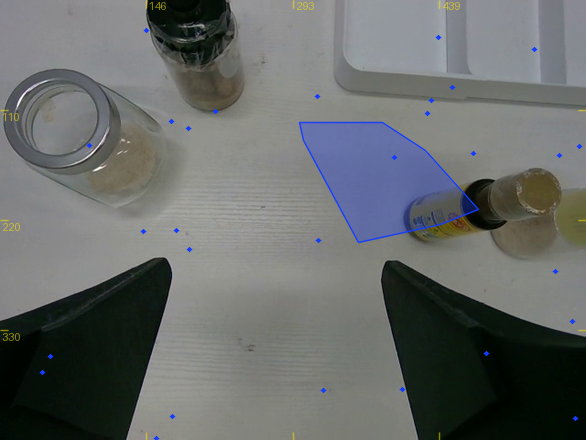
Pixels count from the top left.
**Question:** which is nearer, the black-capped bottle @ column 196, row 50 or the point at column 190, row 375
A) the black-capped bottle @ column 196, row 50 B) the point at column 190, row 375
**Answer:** A) the black-capped bottle @ column 196, row 50

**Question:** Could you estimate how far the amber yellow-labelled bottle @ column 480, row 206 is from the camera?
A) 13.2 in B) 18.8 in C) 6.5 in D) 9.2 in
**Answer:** D) 9.2 in

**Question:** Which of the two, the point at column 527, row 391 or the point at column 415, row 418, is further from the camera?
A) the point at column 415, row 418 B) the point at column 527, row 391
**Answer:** A) the point at column 415, row 418

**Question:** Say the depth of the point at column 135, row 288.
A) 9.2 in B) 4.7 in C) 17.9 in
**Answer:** B) 4.7 in

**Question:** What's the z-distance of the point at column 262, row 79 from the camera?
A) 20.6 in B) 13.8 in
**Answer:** B) 13.8 in

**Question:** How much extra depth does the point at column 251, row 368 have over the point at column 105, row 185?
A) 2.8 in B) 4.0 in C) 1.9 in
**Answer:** A) 2.8 in

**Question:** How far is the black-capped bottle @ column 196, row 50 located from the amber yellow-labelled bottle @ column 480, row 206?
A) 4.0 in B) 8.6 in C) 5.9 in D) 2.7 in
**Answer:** B) 8.6 in

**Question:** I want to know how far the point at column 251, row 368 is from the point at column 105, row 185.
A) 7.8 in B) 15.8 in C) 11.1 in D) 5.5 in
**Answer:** A) 7.8 in

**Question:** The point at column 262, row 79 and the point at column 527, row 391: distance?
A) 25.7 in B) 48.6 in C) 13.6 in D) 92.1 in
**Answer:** C) 13.6 in

